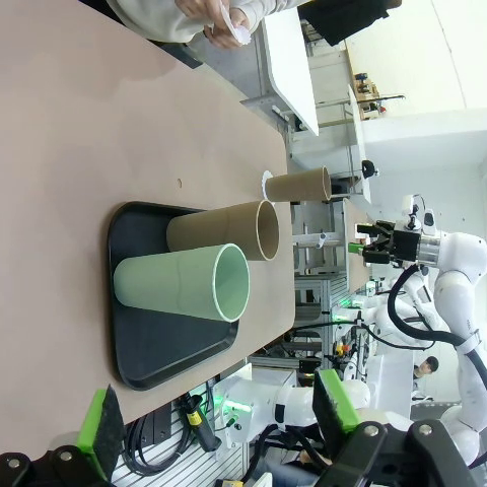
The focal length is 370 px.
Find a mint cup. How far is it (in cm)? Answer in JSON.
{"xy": [201, 283], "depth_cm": 37.8}
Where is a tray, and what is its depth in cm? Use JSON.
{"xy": [156, 345], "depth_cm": 52.9}
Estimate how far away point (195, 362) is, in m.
0.600
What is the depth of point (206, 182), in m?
0.682
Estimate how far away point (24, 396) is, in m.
0.339
